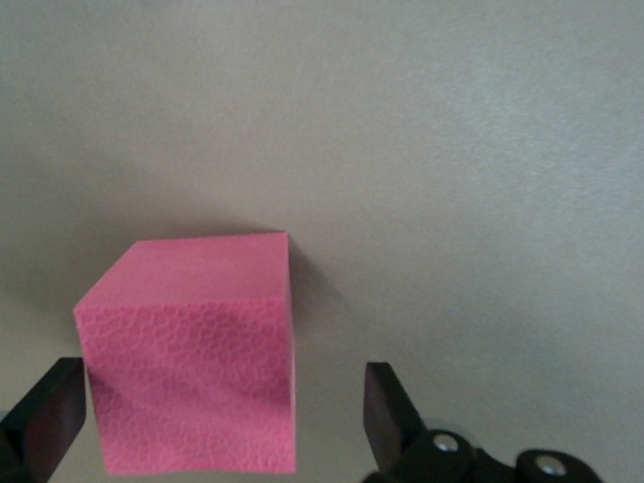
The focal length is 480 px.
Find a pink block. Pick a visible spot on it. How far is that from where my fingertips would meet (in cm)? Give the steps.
Where the fingertips would meet: at (225, 385), depth ≈ 16.4 cm
Pink block: at (184, 326), depth ≈ 13.0 cm
Ahead = object depth - fingertip depth = 13.0 - 16.4 = -3.4 cm
Right of the fingertips ≈ -0.9 cm
Down from the fingertips ≈ -2.9 cm
Straight-line distance = √(ahead² + right² + down²) = √((-3.4)² + (-0.9)² + (-2.9)²) = 4.6 cm
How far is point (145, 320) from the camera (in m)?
0.130
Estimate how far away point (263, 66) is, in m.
0.170
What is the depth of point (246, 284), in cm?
13.8
